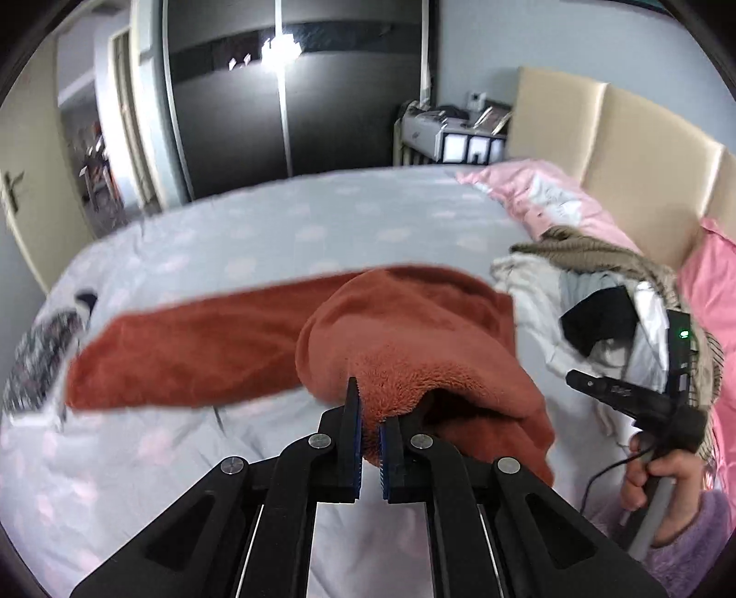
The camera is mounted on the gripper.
More than 20 inches between the camera and the spot at pixel 568,377? (Y/N)
N

Which is at less depth: the pink pillow @ 543,189 or the rust-red fleece garment @ 221,341?
rust-red fleece garment

How far back from the lens is the dark wardrobe @ 276,120? Report lengths in inches.
54.3

How far is the rust-red fleece garment @ 221,341 to the pale dotted bedsheet @ 276,221? Report lengths in inches.
15.5

From this vantage point, how far off is the pale dotted bedsheet @ 276,221? Report lengths in inches.
26.4

Give the depth of the spot at pixel 504,128 relative to the camera. Report lengths in inches.
41.2

Checking: how far is the spot at pixel 600,370 from my camera right now? Report lengths in inches.
13.3

